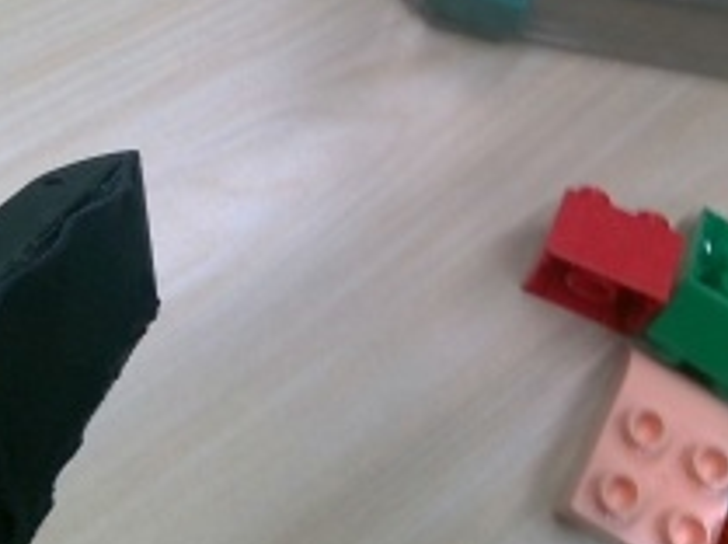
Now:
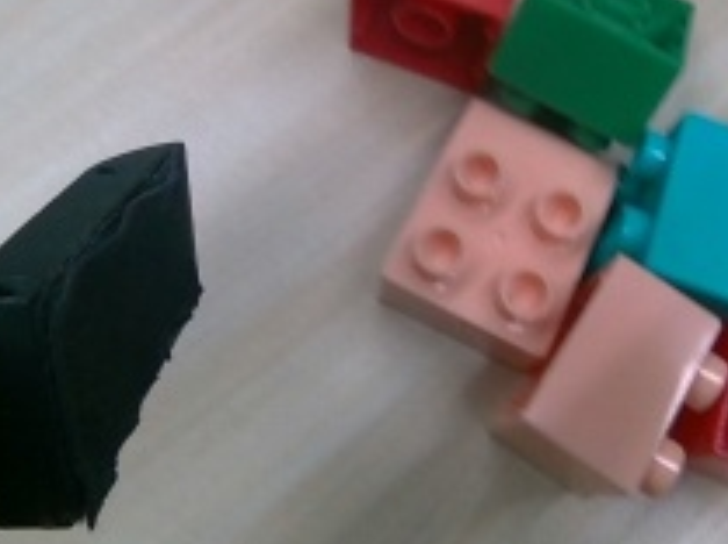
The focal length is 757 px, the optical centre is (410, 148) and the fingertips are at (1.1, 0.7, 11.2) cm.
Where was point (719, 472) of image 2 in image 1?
out of view
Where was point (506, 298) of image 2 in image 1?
[672, 535]
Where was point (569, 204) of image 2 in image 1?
[720, 458]
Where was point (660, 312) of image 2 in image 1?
out of view
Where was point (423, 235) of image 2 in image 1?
[607, 480]
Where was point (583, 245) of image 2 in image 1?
out of view
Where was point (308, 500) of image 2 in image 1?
out of view
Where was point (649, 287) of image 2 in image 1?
out of view
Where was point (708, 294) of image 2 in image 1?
out of view
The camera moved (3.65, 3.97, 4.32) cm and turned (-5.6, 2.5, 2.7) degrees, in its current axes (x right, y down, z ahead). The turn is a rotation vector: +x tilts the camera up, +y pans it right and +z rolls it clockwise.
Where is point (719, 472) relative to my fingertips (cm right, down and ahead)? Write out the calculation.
In image 1: out of view, so can't triangulate
Estimated depth ≈ 13.1 cm
Right of the camera = (x - centre x) · depth / focal length = (719 - 410) · 13.1 / 757 = 5.3 cm
Down from the camera = (y - centre y) · depth / focal length = (472 - 148) · 13.1 / 757 = 5.6 cm
From the fingertips = (right, down, depth) - fingertips = (5.3, 5.6, 13.1) - (1.1, 0.7, 11.2) = (4.2, 4.9, 1.9) cm
Between the fingers? no
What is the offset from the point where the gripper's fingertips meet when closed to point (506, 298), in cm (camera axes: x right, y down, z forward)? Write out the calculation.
In image 1: (672, 535)
Lens distortion: small
With the camera's turn undone = (672, 535) rotated by (5.6, -2.5, -2.7) degrees = (641, 430)
Disparity in x = 641 - 506 = 135 px
Pixels from centre = 641 - 410 = 231 px
Depth = (focal length · move right - pixels from centre · move ahead) / disparity = (757 · 3.65 - 231 · 4.32) / 135 = (2763.05 - 997.92) / 135 = 1765.13 / 135 = 13.1 cm
Right of the camera = (x - centre x) · depth / focal length = (506 - 410) · 13.1 / 757 = 1.7 cm
Down from the camera = (y - centre y) · depth / focal length = (298 - 148) · 13.1 / 757 = 2.6 cm
From the fingertips = (right, down, depth) - fingertips = (1.7, 2.6, 13.1) - (1.1, 0.7, 11.2) = (0.6, 1.9, 1.9) cm
Between the fingers? no
